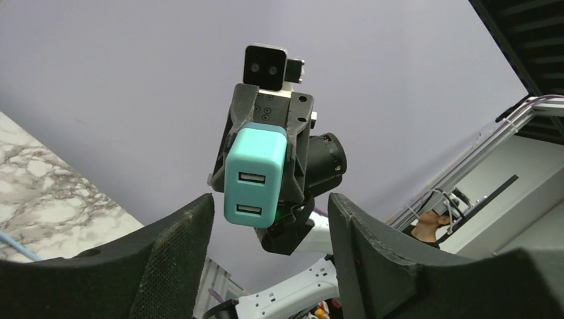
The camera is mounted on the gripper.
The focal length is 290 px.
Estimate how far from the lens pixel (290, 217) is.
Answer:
348 mm from the camera.
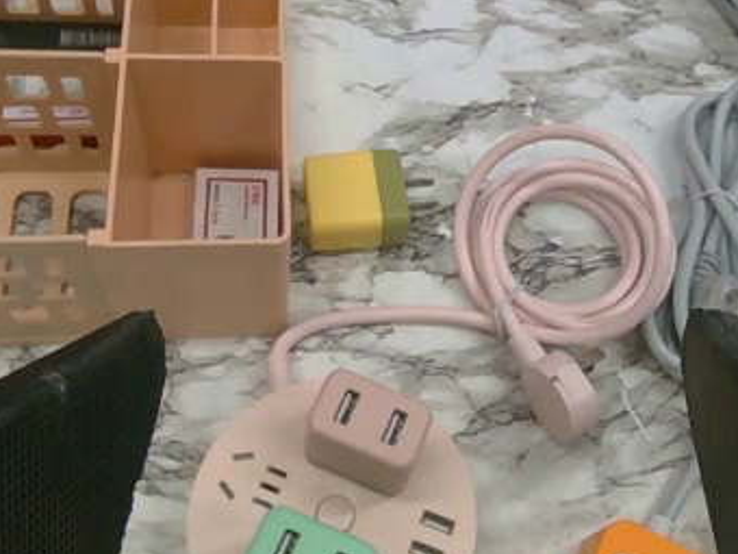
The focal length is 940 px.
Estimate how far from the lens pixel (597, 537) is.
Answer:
369 mm from the camera.
